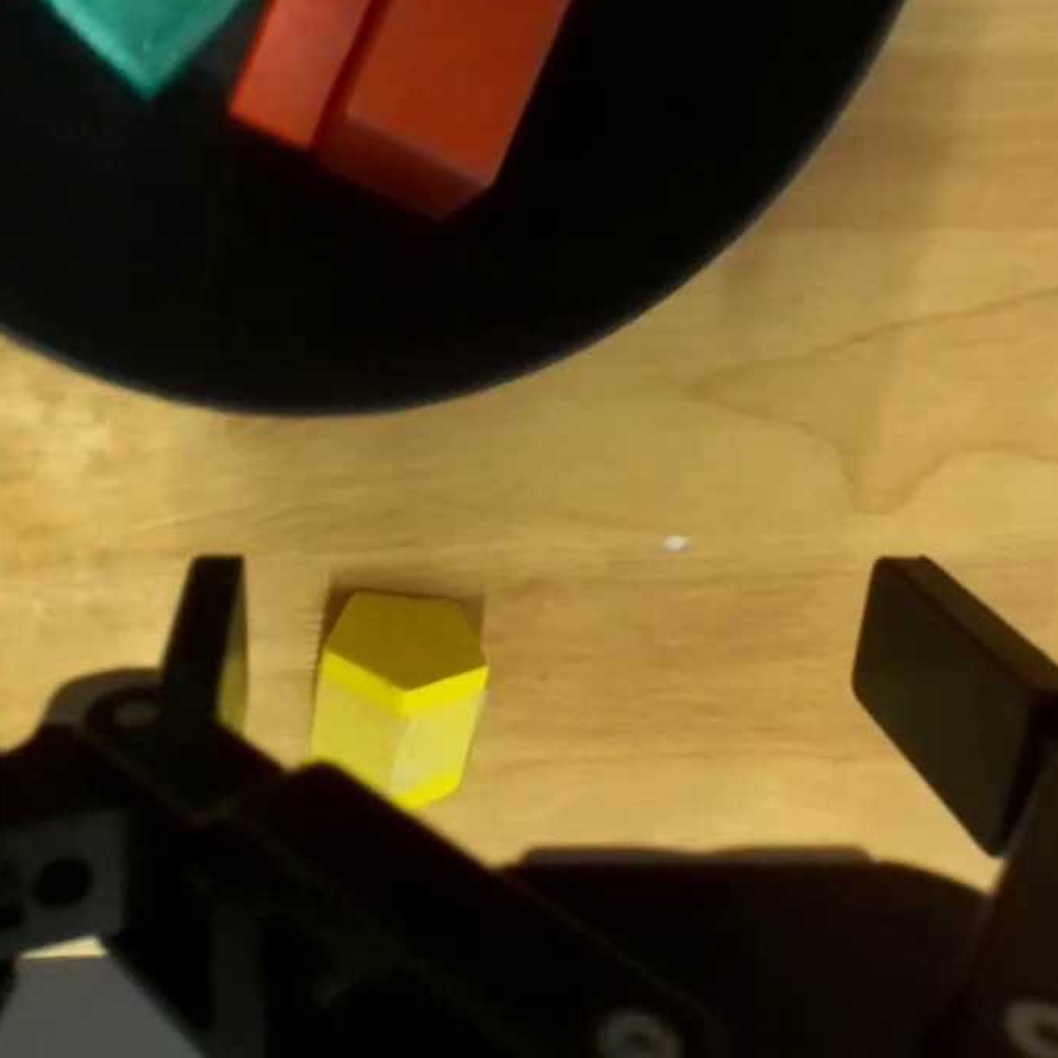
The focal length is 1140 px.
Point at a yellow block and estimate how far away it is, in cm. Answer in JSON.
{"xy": [399, 701], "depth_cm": 25.1}
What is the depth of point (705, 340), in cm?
25.4
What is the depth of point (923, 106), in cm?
23.0
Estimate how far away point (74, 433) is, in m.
0.259
